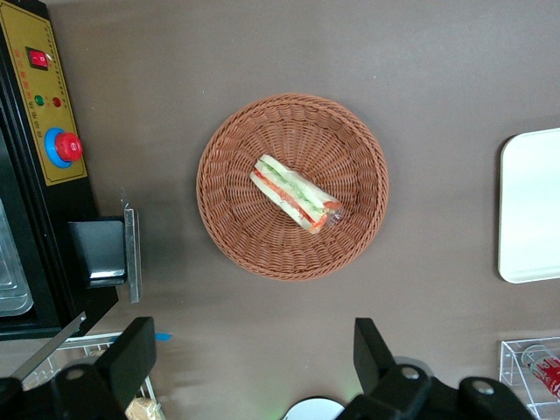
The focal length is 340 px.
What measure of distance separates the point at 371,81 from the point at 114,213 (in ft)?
1.589

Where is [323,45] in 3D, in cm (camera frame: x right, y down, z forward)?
(6.2, -25.4, 50.9)

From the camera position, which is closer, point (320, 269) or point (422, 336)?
point (320, 269)

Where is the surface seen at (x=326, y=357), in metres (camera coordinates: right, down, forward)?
(0.088, 0.284, 0.673)

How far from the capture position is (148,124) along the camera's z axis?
549 mm

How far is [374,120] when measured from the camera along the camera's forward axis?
538 mm

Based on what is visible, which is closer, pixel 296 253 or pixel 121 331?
pixel 296 253

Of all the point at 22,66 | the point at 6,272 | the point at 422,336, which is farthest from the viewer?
the point at 422,336

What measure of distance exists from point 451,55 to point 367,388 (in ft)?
1.769

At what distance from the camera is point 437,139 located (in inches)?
21.44

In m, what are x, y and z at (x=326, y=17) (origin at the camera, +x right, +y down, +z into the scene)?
(0.066, -0.291, 0.498)

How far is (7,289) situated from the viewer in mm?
497

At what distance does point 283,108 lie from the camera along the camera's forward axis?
49.3 cm

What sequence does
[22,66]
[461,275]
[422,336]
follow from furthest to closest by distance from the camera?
[422,336]
[461,275]
[22,66]

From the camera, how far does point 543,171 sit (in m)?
0.553

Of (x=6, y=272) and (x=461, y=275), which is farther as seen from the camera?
(x=461, y=275)

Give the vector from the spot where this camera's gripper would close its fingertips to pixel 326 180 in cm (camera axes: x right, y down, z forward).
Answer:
(8.3, -10.7, 38.2)

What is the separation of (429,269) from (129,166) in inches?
21.87

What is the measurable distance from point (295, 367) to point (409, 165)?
447 millimetres

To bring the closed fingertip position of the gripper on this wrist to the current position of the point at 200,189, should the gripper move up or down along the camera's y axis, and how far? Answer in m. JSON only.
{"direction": "up", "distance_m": 0.091}

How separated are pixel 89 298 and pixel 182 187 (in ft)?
0.756

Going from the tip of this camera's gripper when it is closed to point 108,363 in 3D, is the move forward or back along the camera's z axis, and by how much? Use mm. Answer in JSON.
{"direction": "back", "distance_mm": 51}

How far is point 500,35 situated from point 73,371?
636mm

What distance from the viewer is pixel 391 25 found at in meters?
0.499

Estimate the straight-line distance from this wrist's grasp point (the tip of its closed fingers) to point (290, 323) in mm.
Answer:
513

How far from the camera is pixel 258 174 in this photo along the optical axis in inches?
20.57

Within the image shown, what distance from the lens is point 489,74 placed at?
51.5 cm
